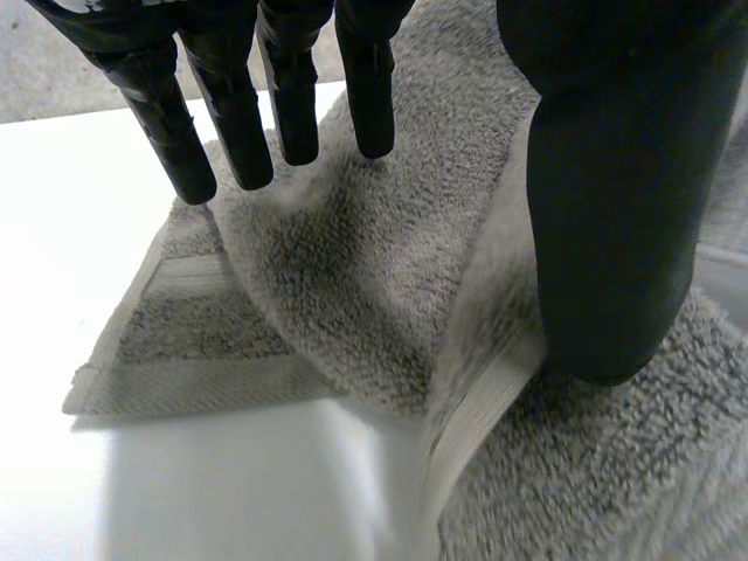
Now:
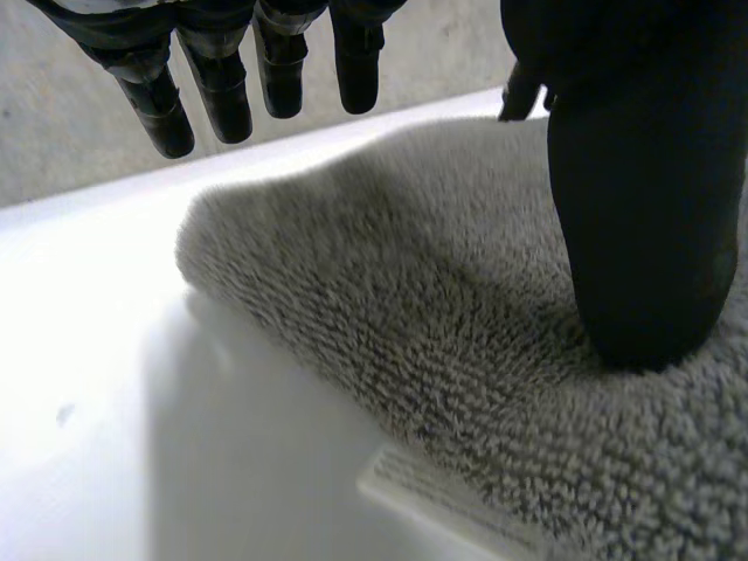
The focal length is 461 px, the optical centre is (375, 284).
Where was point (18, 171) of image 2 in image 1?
[23, 86]
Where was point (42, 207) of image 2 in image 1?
[47, 127]
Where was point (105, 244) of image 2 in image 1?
[109, 172]
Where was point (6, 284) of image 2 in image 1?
[11, 200]
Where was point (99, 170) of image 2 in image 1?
[106, 96]
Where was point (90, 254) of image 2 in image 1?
[94, 180]
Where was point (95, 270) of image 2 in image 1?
[98, 196]
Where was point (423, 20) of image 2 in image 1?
out of view
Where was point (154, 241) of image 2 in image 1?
[158, 175]
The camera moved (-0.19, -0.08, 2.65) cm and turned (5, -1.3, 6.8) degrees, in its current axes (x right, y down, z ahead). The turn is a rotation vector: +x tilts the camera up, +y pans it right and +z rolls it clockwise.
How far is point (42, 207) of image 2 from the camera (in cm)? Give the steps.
Same point in image 1: (47, 127)
Lens distortion: small
Without the rotation = (47, 127) rotated by (-5, 1.3, -6.8) degrees = (56, 210)
Shift in x = 56 - 42 = 14 px
Pixels from centre = 56 - 375 = -319 px
Depth = (focal length × move right - pixels from centre × move ahead) / shift = (461 × (-0.19) - (-319) × 2.65) / 14 = (-87.59 - (-845.35)) / 14 = 757.76 / 14 = 54.1 cm
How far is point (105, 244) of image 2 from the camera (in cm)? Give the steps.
Same point in image 1: (109, 172)
Lens distortion: small
Without the rotation = (109, 172) rotated by (-5, 1.3, -6.8) degrees = (118, 245)
Shift in x = 118 - 105 = 13 px
Pixels from centre = 118 - 375 = -257 px
Depth = (focal length × move right - pixels from centre × move ahead) / shift = (461 × (-0.19) - (-257) × 2.65) / 13 = (-87.59 - (-681.05)) / 13 = 593.46 / 13 = 45.7 cm
